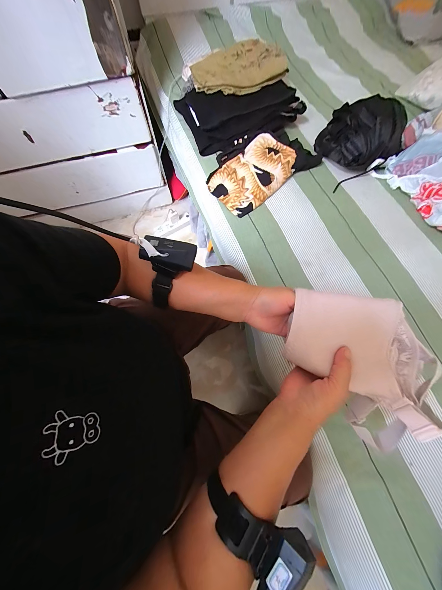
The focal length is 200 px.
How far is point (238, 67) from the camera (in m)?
0.58
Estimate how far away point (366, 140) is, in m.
0.50
